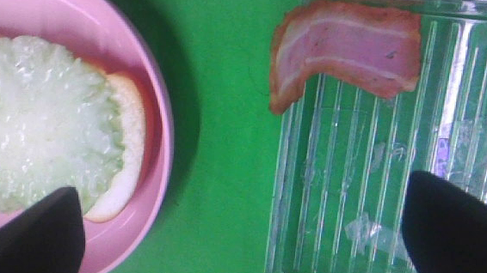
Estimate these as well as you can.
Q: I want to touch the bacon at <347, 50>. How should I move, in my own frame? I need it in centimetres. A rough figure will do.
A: 6 centimetres to the right; 1 centimetre up; 13 centimetres forward.
